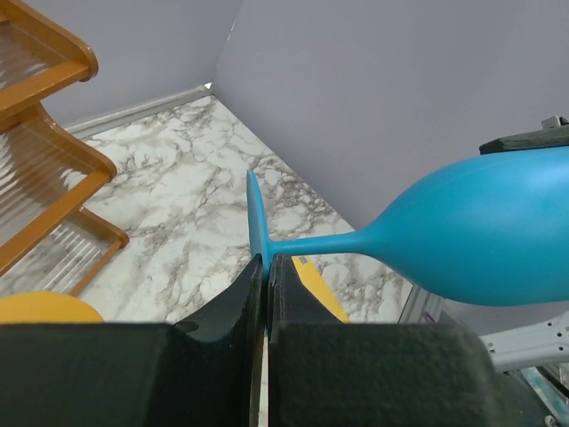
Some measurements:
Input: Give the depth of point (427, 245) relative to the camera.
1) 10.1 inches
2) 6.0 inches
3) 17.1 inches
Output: 2
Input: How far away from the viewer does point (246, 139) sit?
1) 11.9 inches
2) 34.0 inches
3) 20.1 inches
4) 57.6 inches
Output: 2
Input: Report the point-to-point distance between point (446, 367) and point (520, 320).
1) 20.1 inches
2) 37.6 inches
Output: 2
